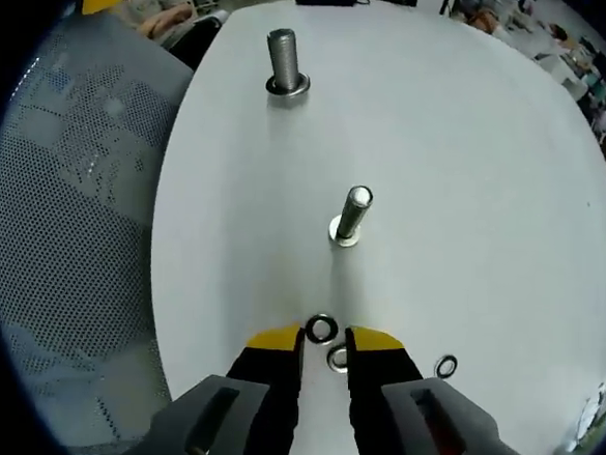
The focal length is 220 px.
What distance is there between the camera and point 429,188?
0.460ft

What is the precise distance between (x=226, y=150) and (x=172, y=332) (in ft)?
0.483

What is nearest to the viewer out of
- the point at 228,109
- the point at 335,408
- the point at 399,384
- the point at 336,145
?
the point at 399,384

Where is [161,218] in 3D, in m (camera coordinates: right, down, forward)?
(-0.116, -0.008, 0.152)

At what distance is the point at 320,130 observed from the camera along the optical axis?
0.159m

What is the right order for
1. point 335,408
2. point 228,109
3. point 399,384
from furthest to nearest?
point 228,109, point 335,408, point 399,384

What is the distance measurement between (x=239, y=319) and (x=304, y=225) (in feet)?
0.245

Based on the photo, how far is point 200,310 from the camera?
0.131 m

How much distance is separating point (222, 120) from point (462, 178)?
212 millimetres

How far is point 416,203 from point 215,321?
0.160 meters

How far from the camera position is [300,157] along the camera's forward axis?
0.154 m

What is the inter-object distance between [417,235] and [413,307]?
48 mm

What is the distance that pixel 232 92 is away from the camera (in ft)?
0.594

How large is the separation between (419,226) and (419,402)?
0.115 metres

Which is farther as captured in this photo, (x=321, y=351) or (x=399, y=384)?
(x=321, y=351)

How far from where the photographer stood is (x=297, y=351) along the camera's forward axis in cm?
8.1

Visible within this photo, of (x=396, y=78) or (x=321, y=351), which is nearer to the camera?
(x=321, y=351)

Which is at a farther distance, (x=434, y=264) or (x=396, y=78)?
(x=396, y=78)

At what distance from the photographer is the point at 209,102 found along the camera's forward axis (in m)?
0.181

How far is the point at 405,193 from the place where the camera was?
0.462 feet

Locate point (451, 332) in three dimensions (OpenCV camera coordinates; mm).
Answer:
(102, 73, 113)

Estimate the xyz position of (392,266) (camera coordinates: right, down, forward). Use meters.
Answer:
(0.056, 0.025, 0.129)

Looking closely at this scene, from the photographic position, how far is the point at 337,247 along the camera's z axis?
13.5cm
